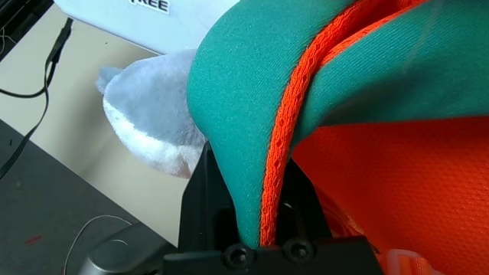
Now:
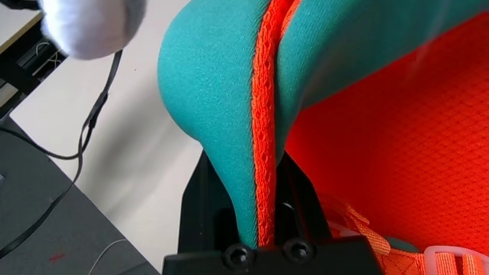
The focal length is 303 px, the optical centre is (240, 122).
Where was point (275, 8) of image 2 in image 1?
moved
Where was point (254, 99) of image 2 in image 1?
moved
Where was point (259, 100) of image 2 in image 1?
moved
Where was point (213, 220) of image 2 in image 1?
on the gripper
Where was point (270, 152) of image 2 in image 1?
on the gripper
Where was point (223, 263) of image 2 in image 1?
on the gripper
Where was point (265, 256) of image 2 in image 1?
on the gripper
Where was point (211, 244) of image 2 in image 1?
on the gripper
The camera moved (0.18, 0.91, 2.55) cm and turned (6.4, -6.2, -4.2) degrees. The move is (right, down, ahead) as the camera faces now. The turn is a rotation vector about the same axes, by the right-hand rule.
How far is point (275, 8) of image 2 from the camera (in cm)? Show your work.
Match in image 1: it moved, so can't triangulate
Estimated depth ~ 6.6 cm
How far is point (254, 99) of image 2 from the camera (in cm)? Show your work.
Match in image 1: it moved, so can't triangulate
Estimated depth ~ 6.6 cm
